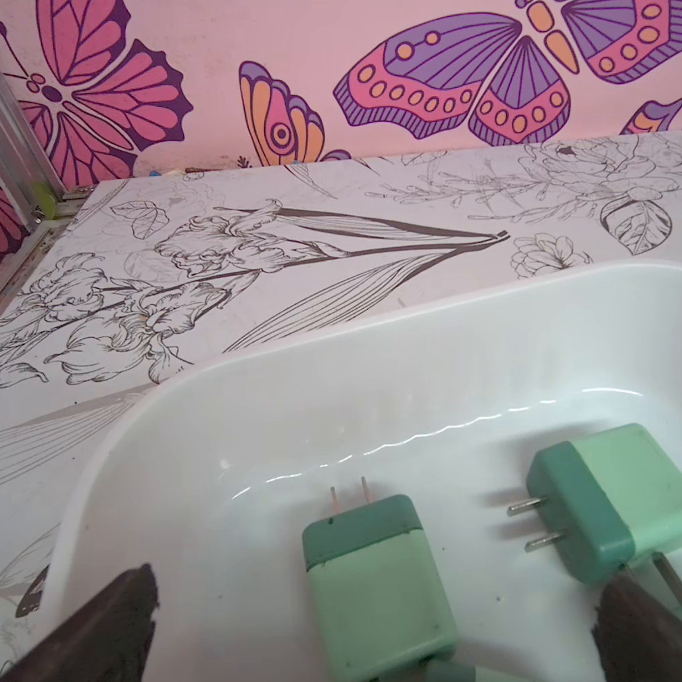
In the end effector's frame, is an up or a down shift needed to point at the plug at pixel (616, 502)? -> Down
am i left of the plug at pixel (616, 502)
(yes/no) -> Yes
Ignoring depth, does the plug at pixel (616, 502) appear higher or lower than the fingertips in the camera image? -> Higher
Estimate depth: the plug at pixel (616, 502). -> ~16 cm
